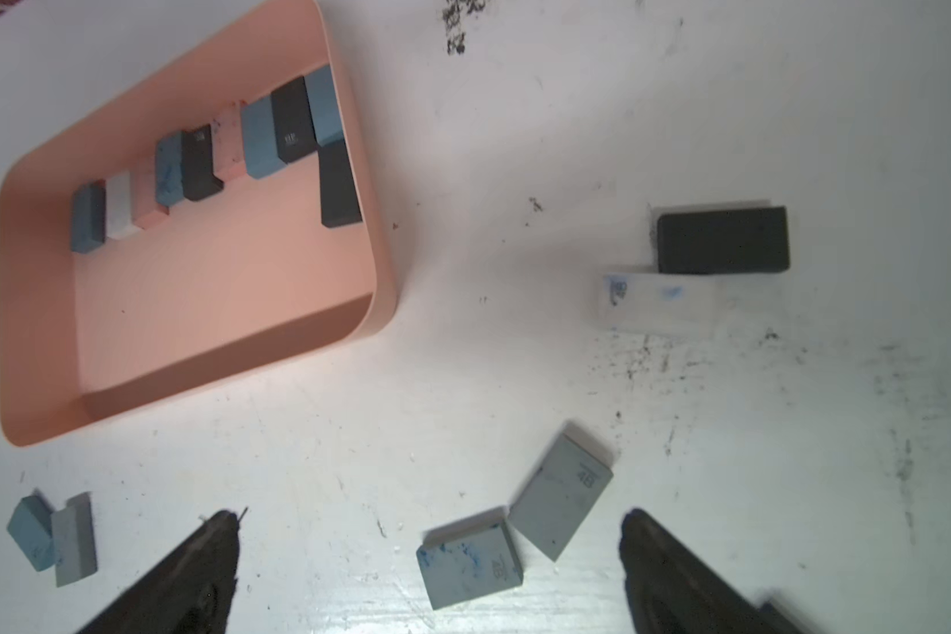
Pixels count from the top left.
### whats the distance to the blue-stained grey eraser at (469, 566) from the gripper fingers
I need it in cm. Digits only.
10.3

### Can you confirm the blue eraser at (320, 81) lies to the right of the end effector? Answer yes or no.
No

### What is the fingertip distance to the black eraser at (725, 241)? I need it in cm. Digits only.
16.0

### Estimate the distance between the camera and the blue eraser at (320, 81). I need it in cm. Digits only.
23.4

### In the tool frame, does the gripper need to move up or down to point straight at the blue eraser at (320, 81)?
up

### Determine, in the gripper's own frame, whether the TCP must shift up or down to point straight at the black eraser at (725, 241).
up

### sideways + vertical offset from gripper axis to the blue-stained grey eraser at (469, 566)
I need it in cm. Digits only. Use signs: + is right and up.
1.7, -8.9

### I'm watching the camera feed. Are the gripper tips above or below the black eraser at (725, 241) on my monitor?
Below

